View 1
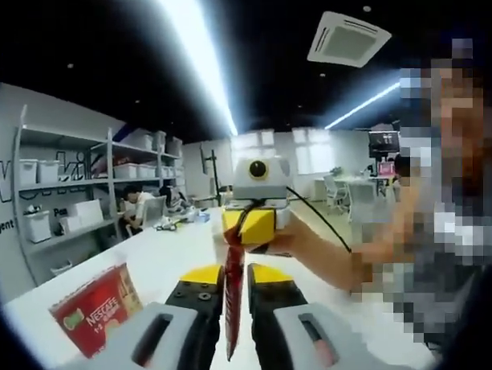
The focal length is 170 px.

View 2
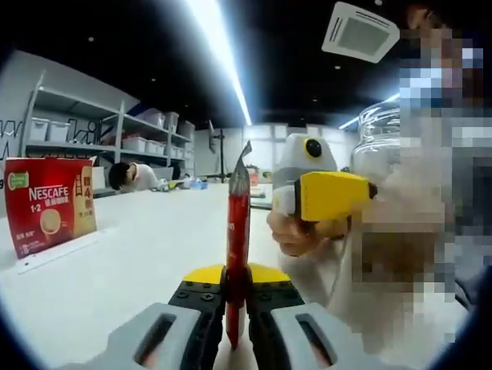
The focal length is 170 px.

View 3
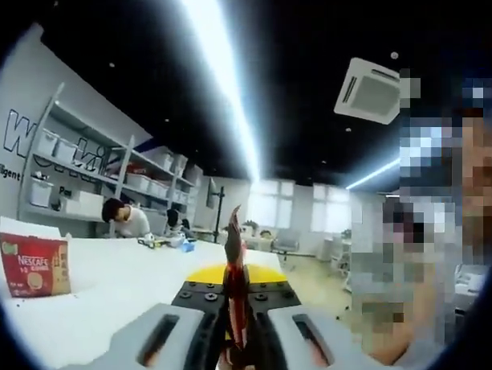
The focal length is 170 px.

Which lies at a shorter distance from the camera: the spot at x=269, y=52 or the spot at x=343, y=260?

spot at x=269, y=52

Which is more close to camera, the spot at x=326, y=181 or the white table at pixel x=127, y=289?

white table at pixel x=127, y=289

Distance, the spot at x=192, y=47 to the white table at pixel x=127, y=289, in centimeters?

202.8

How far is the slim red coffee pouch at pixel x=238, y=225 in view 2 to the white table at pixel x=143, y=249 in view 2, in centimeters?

23.9

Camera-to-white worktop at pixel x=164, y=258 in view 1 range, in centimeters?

66.1

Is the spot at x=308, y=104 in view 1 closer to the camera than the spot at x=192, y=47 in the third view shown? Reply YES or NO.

NO

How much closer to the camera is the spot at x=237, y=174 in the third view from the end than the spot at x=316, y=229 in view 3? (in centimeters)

433.7

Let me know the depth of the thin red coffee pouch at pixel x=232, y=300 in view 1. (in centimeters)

9.5

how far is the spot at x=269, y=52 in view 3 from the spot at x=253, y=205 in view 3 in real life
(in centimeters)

430.4

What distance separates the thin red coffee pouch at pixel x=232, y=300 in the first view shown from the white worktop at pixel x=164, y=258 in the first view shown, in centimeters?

72.2

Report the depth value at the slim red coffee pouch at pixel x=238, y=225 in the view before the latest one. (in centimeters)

8.9

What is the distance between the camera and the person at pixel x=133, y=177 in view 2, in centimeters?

142.2

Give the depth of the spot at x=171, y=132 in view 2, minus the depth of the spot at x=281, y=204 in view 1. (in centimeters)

301.4

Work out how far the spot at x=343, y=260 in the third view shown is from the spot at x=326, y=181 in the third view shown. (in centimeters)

273.3

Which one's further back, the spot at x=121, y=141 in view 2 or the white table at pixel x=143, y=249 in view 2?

spot at x=121, y=141 in view 2

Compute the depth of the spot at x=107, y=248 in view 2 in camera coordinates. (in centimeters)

20.7

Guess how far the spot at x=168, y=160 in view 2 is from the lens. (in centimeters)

316.5

